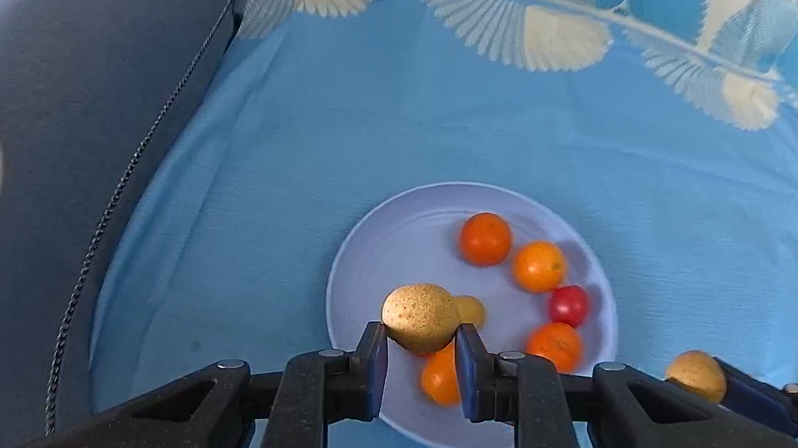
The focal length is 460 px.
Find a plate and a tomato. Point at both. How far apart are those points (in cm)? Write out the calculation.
Plate: at (406, 240), depth ≈ 32.5 cm
Tomato: at (485, 235), depth ≈ 31.6 cm
Gap in the image plane ≈ 5.5 cm
Depth gap = 32.5 - 31.6 = 0.9 cm
Distance = √(gap in the image plane² + depth gap²) = √(5.5² + 0.9²) = 5.6 cm
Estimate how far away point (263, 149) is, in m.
0.361
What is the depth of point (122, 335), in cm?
26.0
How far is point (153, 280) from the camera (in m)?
0.286
